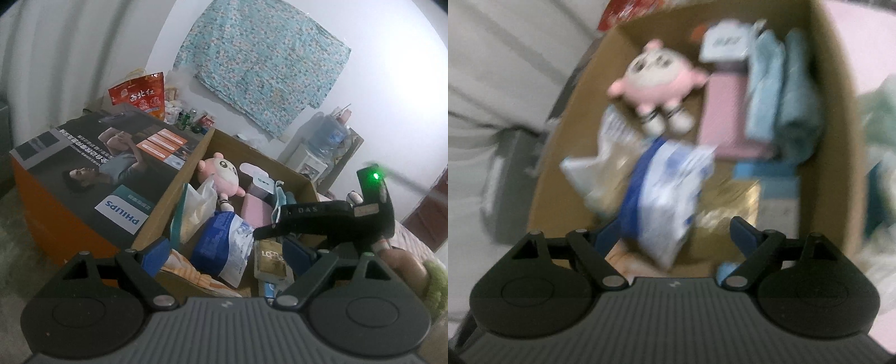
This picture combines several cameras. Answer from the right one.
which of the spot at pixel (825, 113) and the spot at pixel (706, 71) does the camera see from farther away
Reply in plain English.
Of the spot at pixel (825, 113) and the spot at pixel (706, 71), the more distant from the viewpoint is the spot at pixel (706, 71).

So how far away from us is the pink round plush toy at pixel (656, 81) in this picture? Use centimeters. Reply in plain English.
In this image, the depth of the pink round plush toy at pixel (656, 81) is roughly 25.3 cm.

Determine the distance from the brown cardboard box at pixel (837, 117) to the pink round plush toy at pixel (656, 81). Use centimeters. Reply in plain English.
The direct distance between the brown cardboard box at pixel (837, 117) and the pink round plush toy at pixel (656, 81) works out to 21.2 cm.

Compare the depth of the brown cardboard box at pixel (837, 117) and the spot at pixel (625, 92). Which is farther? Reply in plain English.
Of the pair the brown cardboard box at pixel (837, 117) and the spot at pixel (625, 92), the one farther out is the spot at pixel (625, 92).

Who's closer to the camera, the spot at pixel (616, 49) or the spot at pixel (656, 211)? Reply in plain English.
From the camera's viewpoint, the closer of the spot at pixel (616, 49) and the spot at pixel (656, 211) is the spot at pixel (656, 211).

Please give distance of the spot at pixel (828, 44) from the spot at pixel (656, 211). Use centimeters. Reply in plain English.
The estimated distance from the spot at pixel (656, 211) to the spot at pixel (828, 44) is 24.1 cm.

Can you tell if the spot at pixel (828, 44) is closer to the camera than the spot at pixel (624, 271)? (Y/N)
Y.

